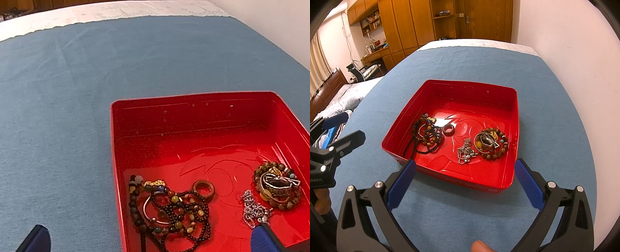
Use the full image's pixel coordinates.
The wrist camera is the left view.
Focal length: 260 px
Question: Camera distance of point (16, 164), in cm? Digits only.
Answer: 32.4

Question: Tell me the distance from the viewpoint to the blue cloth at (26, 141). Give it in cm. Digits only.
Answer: 36.1

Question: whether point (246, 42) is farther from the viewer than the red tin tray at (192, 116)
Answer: Yes.

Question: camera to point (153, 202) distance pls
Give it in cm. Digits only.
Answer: 28.8

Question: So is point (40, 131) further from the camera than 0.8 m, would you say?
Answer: No.

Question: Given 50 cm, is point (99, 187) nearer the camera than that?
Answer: Yes.

